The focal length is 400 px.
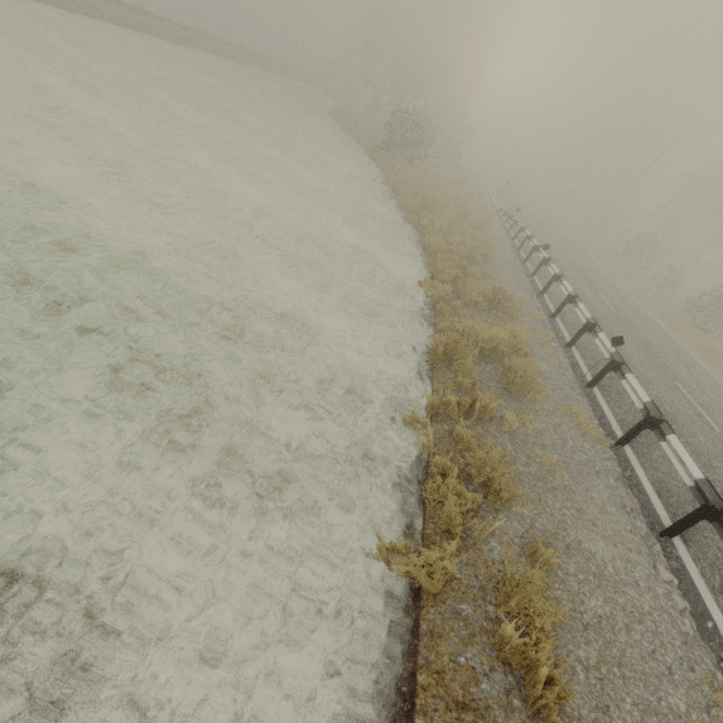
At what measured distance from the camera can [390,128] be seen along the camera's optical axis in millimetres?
25427

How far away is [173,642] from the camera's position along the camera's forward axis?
10.4ft

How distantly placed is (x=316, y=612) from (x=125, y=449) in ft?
8.64

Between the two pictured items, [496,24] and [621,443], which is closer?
[621,443]

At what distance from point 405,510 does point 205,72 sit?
33.3 m

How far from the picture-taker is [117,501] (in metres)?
3.87

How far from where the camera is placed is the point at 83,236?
720 cm

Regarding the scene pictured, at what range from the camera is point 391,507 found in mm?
4966

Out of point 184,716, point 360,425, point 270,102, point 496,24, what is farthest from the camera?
point 496,24

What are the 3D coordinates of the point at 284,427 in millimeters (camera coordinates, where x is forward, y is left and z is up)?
(5481, 1060, -899)

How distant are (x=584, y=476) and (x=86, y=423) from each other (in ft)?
23.4

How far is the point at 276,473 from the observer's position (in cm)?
483

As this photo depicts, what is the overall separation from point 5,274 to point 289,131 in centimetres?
2098

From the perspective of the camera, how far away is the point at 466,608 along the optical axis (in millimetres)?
3959

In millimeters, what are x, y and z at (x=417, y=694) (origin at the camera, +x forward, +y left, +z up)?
(3323, -458, -2771)

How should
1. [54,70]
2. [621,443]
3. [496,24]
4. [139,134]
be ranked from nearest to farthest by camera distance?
[621,443] → [139,134] → [54,70] → [496,24]

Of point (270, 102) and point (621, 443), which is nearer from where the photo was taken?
point (621, 443)

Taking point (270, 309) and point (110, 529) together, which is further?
point (270, 309)

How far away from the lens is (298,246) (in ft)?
35.1

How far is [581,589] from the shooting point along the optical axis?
4.69 meters

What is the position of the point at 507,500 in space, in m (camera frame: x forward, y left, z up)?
(5.07, -1.82, -1.74)

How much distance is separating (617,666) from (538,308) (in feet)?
35.6
